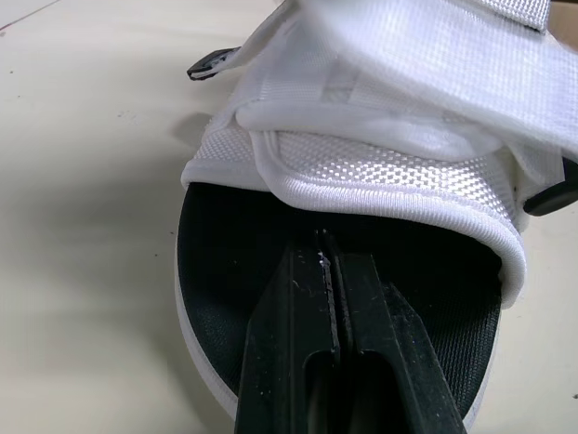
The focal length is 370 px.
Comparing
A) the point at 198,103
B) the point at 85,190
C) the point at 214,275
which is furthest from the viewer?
the point at 198,103

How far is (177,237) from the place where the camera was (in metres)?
0.115

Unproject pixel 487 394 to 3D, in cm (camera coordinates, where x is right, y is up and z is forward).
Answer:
(4.9, -4.4, 9.1)

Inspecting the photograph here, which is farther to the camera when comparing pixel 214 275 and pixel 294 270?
pixel 214 275

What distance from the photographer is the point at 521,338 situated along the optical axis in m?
0.101

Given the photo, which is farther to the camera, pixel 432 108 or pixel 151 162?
pixel 151 162

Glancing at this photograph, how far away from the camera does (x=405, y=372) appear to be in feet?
0.183

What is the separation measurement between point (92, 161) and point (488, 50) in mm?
133

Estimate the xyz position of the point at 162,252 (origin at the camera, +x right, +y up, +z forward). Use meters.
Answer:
(-0.038, -0.011, 0.111)

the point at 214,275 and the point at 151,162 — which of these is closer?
the point at 214,275

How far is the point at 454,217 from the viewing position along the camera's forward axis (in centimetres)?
7.6

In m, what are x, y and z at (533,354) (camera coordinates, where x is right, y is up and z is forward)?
(0.066, -0.037, 0.099)

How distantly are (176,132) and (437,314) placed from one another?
0.121 m

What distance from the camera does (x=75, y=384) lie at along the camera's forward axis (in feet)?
0.279

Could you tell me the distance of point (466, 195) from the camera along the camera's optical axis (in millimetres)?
78

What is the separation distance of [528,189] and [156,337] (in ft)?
0.320

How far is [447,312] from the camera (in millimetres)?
89

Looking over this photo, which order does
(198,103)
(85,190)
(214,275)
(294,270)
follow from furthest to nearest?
(198,103) > (85,190) > (214,275) > (294,270)

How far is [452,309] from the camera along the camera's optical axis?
3.51 inches

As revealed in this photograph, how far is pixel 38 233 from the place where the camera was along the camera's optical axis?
11.4 cm

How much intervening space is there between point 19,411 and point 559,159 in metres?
0.130

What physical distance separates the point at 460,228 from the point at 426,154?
0.017 meters

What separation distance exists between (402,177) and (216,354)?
58 millimetres
